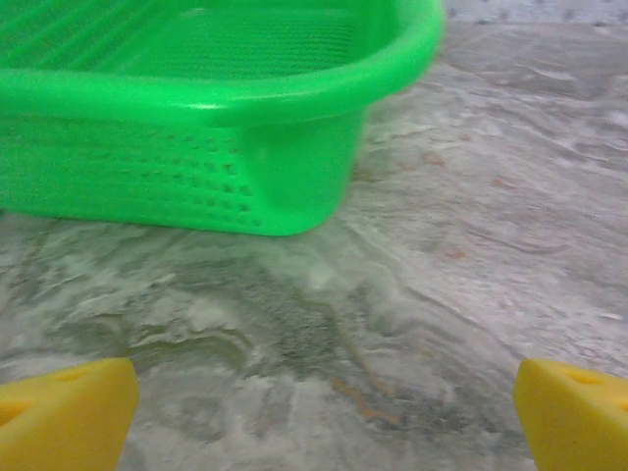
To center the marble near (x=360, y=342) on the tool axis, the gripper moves 1.5 centimeters to the right and 3.4 centimeters down.
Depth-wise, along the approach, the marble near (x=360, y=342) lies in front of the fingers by 5.3 centimeters.
